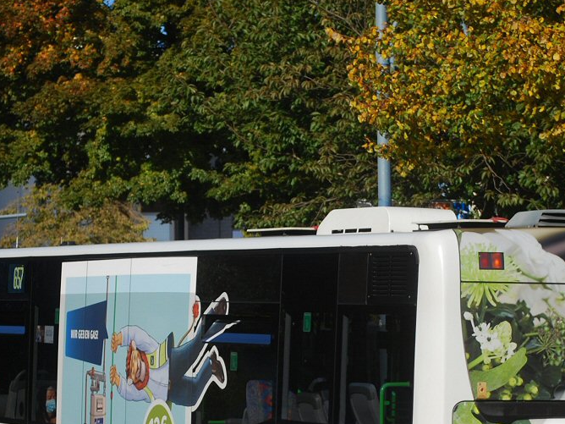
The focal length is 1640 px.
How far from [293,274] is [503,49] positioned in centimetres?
451

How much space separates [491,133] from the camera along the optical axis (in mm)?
16625

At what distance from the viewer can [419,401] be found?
33.6ft

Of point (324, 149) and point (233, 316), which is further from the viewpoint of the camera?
point (324, 149)

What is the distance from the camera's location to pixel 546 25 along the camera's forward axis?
15.7 meters

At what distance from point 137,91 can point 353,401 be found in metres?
23.8

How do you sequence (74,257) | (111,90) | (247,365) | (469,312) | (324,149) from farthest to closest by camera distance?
(111,90)
(324,149)
(74,257)
(247,365)
(469,312)

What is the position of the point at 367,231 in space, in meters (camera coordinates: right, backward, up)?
(0.64, -12.42, -0.15)

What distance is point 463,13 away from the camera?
1655cm

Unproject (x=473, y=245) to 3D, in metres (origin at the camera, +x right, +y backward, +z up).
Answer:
(1.21, -10.42, -0.21)

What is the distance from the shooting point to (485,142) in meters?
17.0

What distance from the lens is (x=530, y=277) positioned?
10.5m

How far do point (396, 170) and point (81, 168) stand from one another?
17.5 metres

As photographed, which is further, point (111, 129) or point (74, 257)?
point (111, 129)

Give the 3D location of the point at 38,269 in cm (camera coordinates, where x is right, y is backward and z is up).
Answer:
(-241, -1633, -57)

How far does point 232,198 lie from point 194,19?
411 cm

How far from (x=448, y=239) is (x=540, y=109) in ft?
18.6

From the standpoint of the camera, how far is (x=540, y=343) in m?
10.4

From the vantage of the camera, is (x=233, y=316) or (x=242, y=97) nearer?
(x=233, y=316)

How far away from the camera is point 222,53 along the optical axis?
29734 mm

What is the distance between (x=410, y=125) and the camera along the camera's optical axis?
56.9 ft

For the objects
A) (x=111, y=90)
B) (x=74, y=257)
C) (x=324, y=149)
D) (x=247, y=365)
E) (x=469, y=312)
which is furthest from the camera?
(x=111, y=90)

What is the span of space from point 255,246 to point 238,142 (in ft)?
55.6
